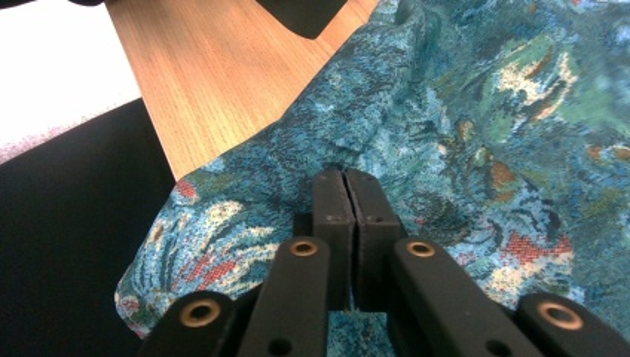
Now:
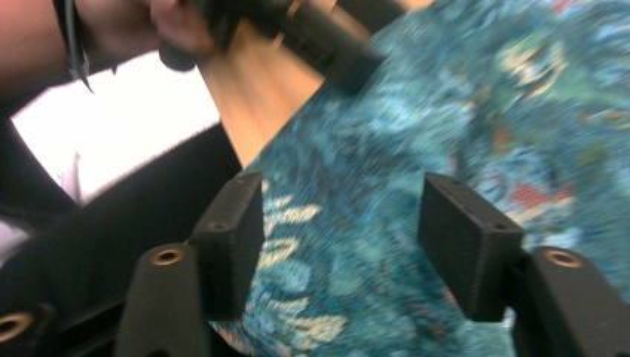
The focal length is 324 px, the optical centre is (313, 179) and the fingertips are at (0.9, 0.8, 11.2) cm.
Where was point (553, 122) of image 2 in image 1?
[560, 158]
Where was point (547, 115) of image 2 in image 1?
[553, 147]
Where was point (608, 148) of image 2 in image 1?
[622, 198]
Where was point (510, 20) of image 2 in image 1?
[517, 9]
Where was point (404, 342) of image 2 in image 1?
out of view
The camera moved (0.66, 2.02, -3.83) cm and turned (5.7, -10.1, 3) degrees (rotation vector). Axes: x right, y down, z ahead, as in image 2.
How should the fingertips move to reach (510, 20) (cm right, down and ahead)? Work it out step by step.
Same point in image 1: (517, 9)
Lens distortion: small
Corrected for the turn = (517, 9) rotated by (-5.7, 10.1, -3) degrees = (584, 16)
Shift in x = 584 - 510 = 74 px
Pixels from centre = 584 - 313 = 271 px
Depth = (focal length · move right - pixels from centre · move ahead) / shift = (324 · 0.66 - 271 · (-3.83)) / 74 = (213.84 - (-1037.93)) / 74 = 1251.77 / 74 = 16.9 cm
Right of the camera ≈ 10.4 cm
Down from the camera ≈ -8.4 cm
Offset = (right, down, depth) - fingertips = (10.4, -8.4, 16.9) - (0.9, 0.8, 11.2) = (9.5, -9.2, 5.7) cm
Would the fingertips close on that exact spot? no
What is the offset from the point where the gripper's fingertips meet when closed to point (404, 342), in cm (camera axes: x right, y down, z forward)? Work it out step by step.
Same point in image 1: out of view, so can't triangulate
Depth ≈ 10.7 cm
Right of the camera = (x - centre x) · depth / focal length = (404 - 313) · 10.7 / 324 = 3.0 cm
Down from the camera = (y - centre y) · depth / focal length = (342 - 179) · 10.7 / 324 = 5.4 cm
Offset = (right, down, depth) - fingertips = (3.0, 5.4, 10.7) - (0.9, 0.8, 11.2) = (2.1, 4.6, -0.5) cm
Would the fingertips close on that exact spot? no
